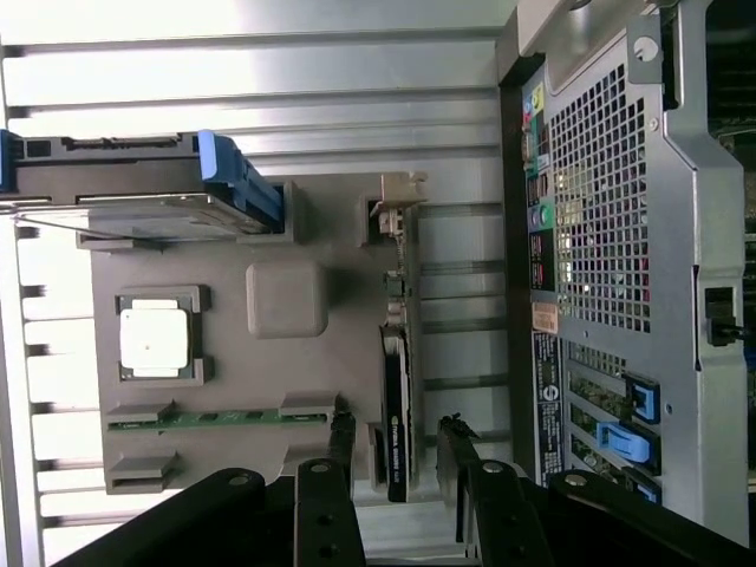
distance camera to the worktop: 31.3 cm
range to the grey holder: 17.2 cm
the grey holder est. width: 3.0 cm
line length the computer case @ x=625, y=236 to the grey holder @ x=284, y=294: 14.3 cm
